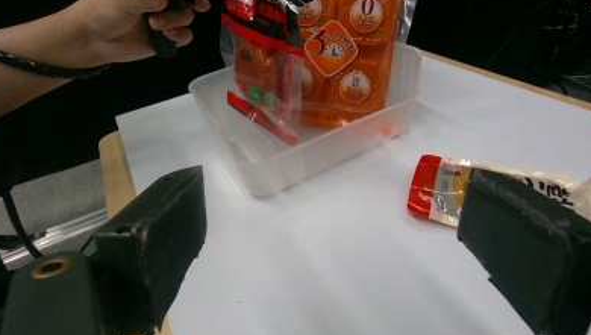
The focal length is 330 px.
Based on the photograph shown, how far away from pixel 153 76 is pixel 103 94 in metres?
0.209

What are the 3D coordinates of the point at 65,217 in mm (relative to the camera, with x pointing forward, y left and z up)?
(1361, 948, -207)

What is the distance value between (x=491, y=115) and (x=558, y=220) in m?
0.397

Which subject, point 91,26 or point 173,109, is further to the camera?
point 173,109

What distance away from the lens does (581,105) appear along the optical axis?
1.381ft

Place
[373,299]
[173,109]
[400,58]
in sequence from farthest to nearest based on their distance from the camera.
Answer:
1. [173,109]
2. [400,58]
3. [373,299]

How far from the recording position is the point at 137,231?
6.1 cm

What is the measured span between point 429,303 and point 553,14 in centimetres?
179.9

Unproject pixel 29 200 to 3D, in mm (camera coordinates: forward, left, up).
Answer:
(1478, 1191, -150)

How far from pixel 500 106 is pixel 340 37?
0.226 meters

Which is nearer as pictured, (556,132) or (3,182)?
(556,132)

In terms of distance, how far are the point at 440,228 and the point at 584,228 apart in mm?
237

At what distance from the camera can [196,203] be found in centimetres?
8.5

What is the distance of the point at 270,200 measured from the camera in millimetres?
337

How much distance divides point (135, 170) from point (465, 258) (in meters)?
0.375

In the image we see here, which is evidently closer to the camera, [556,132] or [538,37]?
[556,132]

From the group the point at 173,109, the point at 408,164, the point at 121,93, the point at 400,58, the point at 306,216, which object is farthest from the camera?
the point at 121,93

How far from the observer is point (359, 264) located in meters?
0.264

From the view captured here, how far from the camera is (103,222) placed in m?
1.307

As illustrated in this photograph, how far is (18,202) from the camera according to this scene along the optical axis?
148.4cm

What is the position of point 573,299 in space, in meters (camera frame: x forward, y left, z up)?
(0.061, -0.052, -0.025)

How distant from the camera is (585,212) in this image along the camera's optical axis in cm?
26.1

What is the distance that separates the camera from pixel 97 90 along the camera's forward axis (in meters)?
1.282
